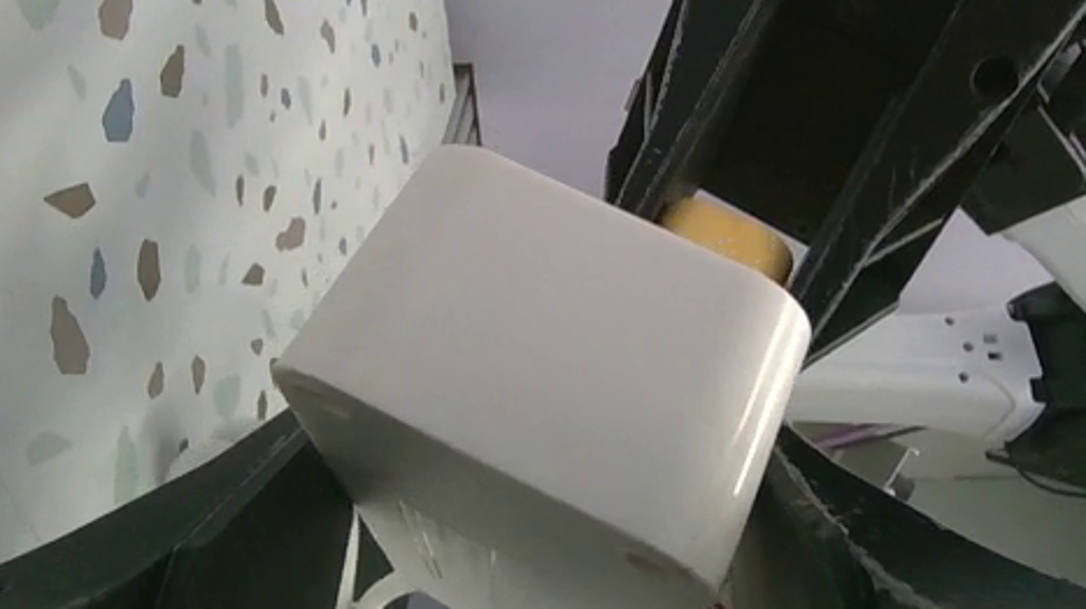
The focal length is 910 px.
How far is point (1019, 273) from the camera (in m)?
0.81
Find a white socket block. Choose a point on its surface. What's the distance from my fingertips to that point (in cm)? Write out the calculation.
Where the fingertips would meet: at (534, 401), depth ≈ 14.8 cm
White socket block: at (547, 382), depth ≈ 8.7 cm
Ahead = object depth − fingertip depth = 8.7 − 14.8 = -6.1 cm
Right of the fingertips ≈ 0.5 cm
Down from the fingertips ≈ -1.2 cm
Total distance = √(ahead² + right² + down²) = √((-6.1)² + 0.5² + (-1.2)²) = 6.2 cm
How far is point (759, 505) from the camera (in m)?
0.10
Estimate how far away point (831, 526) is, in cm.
8.8
